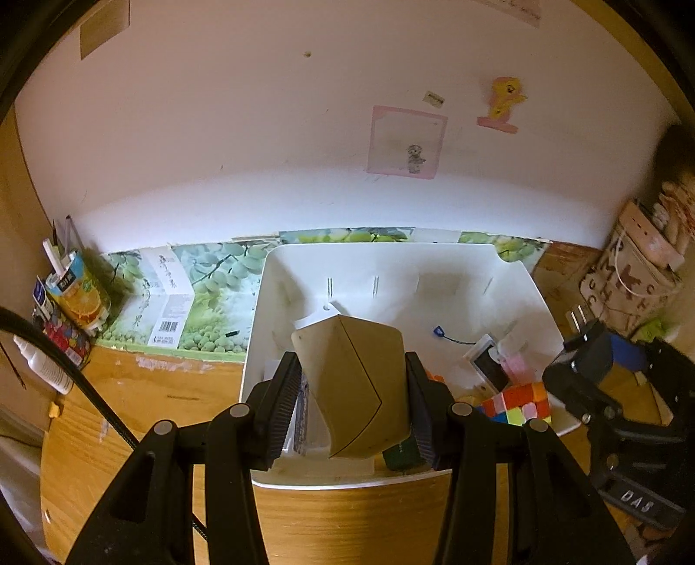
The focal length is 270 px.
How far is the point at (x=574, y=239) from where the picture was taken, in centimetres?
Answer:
30.0 cm or so.
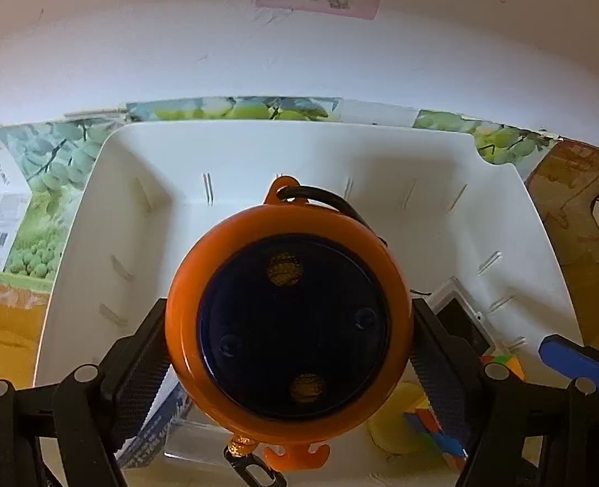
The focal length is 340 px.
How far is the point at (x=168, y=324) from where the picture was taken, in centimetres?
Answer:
8.8 cm or so.
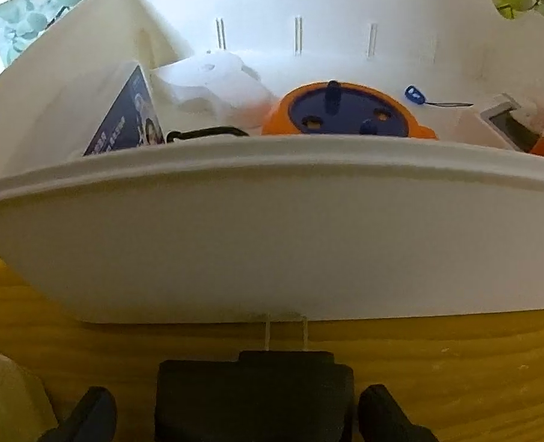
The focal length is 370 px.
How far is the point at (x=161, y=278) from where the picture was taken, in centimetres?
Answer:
10.3 cm or so.
